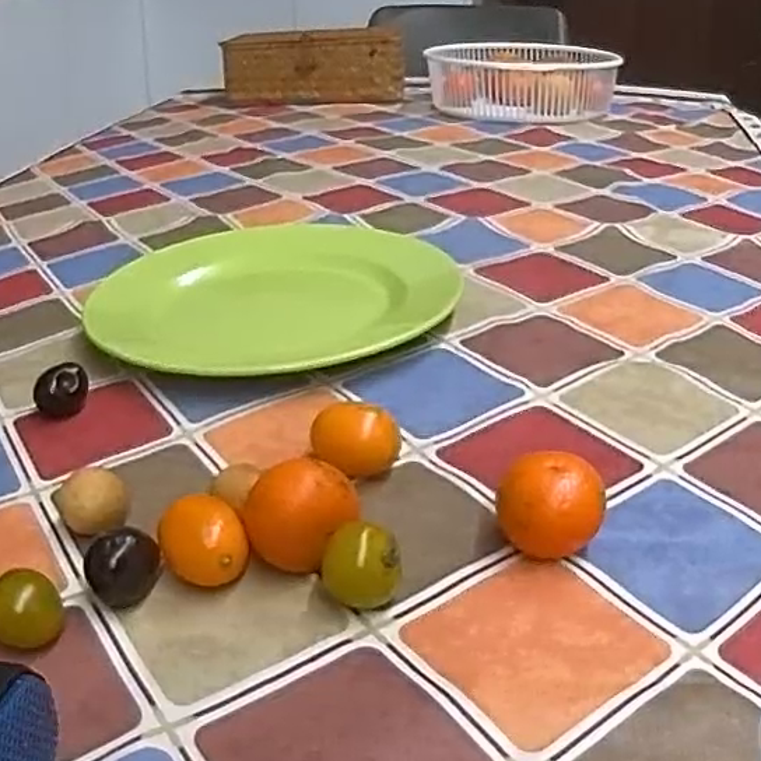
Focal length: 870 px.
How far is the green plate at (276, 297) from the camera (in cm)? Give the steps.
True span: about 21.6 cm
Edges: (85, 315), (461, 285)
Apparent span = sqrt((461 - 85)^2 + (315 - 285)^2) = 377 px
Depth = focal length * true span / apparent span = 870 * 21.6 / 377 = 49.8 cm
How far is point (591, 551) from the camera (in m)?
0.313
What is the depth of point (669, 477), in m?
0.354
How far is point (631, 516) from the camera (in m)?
0.329
